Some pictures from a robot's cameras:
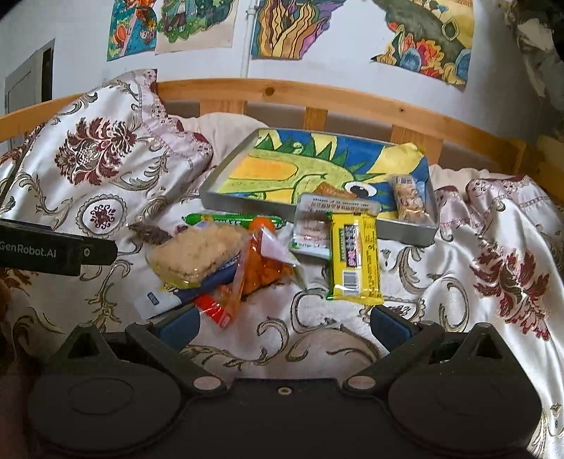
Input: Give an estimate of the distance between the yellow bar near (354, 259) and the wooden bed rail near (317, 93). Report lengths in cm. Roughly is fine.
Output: 40 centimeters
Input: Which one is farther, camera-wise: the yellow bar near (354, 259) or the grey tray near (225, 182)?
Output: the grey tray
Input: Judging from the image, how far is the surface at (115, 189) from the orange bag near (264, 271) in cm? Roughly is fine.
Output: 26 centimeters
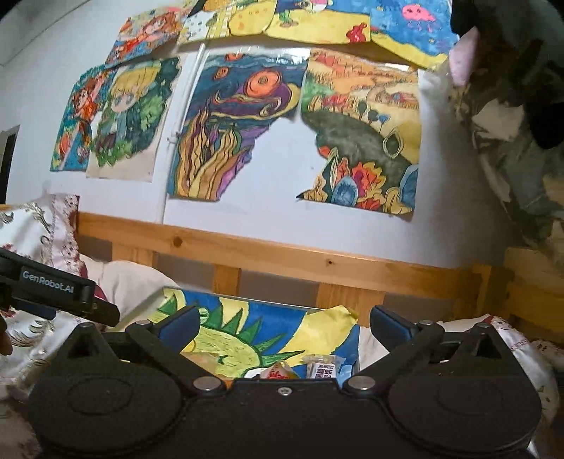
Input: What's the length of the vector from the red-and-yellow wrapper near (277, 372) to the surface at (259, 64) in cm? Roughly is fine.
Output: 61 centimeters
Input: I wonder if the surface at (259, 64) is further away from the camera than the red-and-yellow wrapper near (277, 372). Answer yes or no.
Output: yes
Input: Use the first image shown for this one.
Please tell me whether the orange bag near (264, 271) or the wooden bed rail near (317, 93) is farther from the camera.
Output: the wooden bed rail
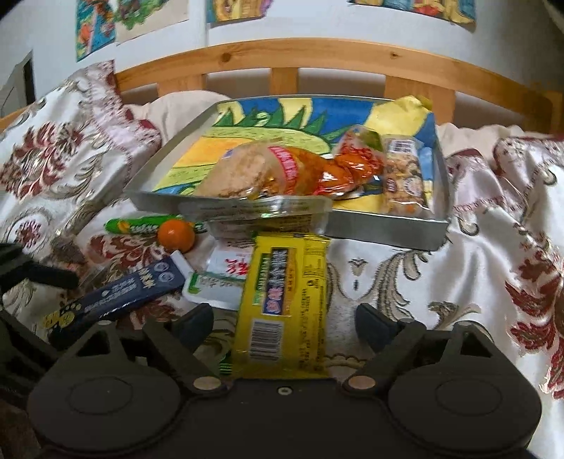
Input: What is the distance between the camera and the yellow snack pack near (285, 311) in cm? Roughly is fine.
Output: 14 centimeters
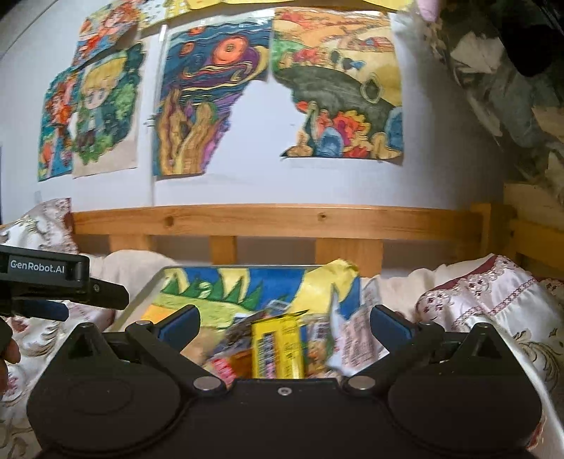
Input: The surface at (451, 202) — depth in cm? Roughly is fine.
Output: 46 centimeters
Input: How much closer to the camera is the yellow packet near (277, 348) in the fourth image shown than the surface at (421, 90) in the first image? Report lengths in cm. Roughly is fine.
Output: 22 centimeters
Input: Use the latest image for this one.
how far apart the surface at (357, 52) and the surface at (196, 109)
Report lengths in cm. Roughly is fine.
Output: 36 centimeters
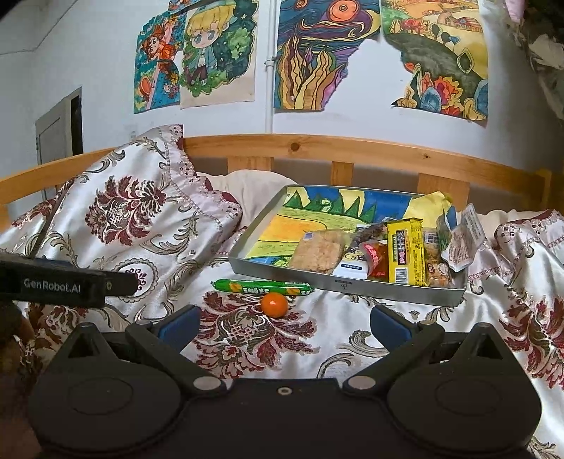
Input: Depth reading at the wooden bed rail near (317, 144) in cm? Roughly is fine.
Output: 53 centimeters
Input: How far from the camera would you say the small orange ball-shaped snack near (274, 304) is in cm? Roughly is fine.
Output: 31 centimeters
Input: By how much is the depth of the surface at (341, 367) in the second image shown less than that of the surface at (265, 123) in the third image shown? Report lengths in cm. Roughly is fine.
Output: 7 centimeters
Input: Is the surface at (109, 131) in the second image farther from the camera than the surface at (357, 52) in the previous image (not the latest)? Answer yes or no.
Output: yes
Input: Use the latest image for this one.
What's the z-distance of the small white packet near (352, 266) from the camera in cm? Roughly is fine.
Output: 34 centimeters
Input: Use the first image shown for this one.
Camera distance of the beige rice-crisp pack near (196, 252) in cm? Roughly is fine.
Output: 26 centimeters
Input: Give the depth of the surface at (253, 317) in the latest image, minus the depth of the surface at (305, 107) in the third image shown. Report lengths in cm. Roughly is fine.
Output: -6 centimeters
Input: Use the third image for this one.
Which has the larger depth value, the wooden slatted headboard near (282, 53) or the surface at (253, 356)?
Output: the wooden slatted headboard near (282, 53)
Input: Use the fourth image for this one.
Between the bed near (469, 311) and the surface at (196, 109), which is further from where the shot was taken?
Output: the surface at (196, 109)
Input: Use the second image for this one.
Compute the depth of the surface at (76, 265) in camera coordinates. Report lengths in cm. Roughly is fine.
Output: 40 centimeters
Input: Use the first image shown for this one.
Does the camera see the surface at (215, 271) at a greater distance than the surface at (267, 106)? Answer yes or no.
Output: no
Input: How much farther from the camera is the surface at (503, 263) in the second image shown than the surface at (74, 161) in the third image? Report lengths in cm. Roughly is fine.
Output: 9 centimeters
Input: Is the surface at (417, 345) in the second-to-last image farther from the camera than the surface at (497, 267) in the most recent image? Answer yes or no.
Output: no
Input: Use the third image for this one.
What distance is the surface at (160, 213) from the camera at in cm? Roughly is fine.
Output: 28 centimeters
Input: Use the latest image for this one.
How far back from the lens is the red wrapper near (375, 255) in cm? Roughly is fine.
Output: 32 centimeters
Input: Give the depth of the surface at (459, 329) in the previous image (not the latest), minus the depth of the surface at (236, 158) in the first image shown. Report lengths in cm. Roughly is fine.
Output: -27 centimeters
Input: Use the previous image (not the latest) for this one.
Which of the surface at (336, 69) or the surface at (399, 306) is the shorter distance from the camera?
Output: the surface at (399, 306)
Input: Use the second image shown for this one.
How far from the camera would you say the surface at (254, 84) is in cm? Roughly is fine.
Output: 51 centimeters
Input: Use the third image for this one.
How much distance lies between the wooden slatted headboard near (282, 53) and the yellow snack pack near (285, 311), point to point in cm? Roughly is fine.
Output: 40 centimeters
